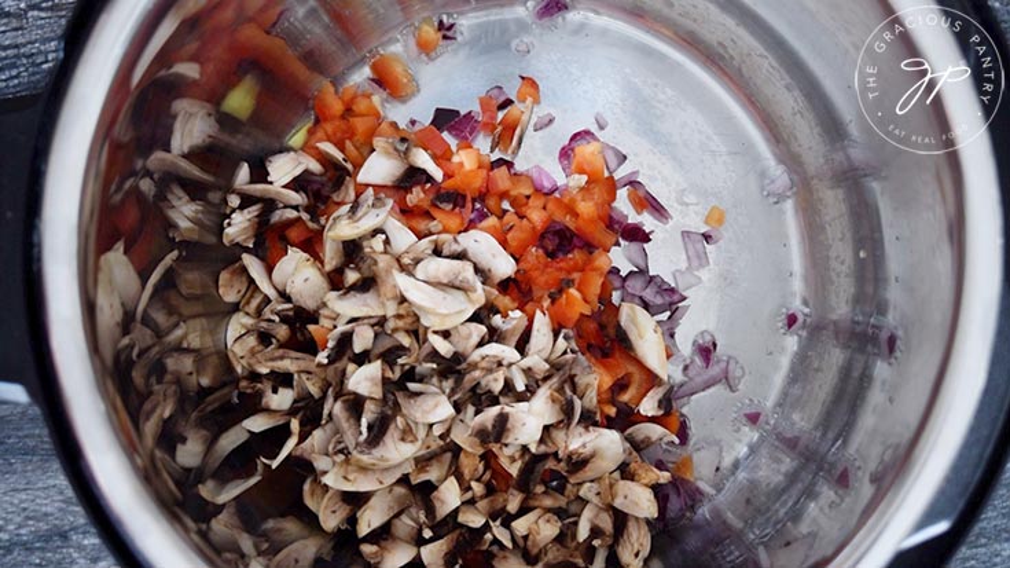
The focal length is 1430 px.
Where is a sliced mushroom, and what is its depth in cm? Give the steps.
Location: (363, 476)
Edges: (322, 479), (412, 468)
Apparent span = √((412 - 322)² + (479 - 468)²) = 91 px
True span ≈ 2.6 cm
Depth = focal length × true span / apparent span = 1430 × 2.6 / 91 = 40.9 cm
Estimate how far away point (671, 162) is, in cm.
47.7
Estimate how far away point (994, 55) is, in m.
0.36
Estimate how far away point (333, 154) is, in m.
0.44
